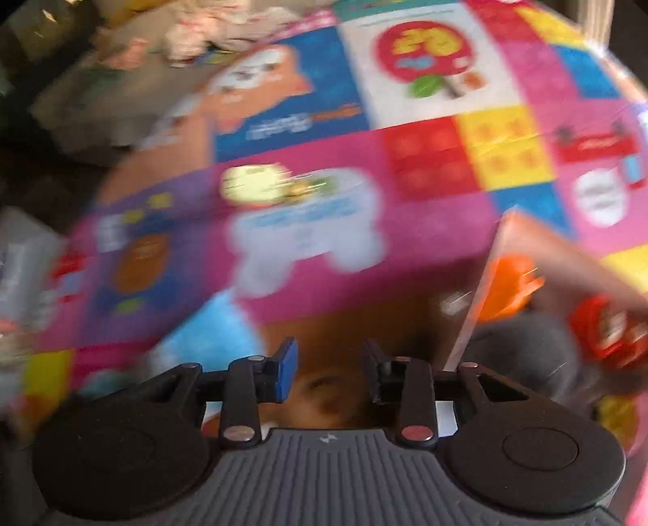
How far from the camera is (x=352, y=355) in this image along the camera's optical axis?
0.730 ft

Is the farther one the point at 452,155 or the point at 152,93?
the point at 152,93

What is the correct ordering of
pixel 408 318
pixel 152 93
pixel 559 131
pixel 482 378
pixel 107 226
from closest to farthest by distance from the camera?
pixel 482 378
pixel 408 318
pixel 559 131
pixel 107 226
pixel 152 93

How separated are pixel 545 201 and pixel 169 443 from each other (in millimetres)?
364

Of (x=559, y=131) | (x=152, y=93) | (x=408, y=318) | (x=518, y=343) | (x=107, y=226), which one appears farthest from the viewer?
(x=152, y=93)

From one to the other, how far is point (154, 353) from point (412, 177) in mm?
290

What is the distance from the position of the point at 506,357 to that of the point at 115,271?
38.5 centimetres

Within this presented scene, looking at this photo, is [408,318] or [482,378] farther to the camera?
[408,318]

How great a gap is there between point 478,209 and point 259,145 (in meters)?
0.248

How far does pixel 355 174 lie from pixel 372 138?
0.162 ft

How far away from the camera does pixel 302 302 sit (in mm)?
249

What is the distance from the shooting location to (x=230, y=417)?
0.061 metres

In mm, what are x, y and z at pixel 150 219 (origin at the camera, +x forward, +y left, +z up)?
(313, 213, 66)

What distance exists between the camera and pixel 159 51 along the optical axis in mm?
1022

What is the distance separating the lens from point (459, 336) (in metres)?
0.152

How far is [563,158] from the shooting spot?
25.8 cm

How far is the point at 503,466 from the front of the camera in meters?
0.041

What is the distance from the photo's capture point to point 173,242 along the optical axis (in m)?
0.297

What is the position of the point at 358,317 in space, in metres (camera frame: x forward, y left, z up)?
(0.237, -0.023, -0.034)

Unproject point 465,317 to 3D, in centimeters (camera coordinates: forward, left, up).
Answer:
(15.7, -7.7, -2.4)

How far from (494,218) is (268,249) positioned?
8.83 inches

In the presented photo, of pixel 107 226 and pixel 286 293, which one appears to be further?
pixel 107 226

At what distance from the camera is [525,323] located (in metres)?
0.153
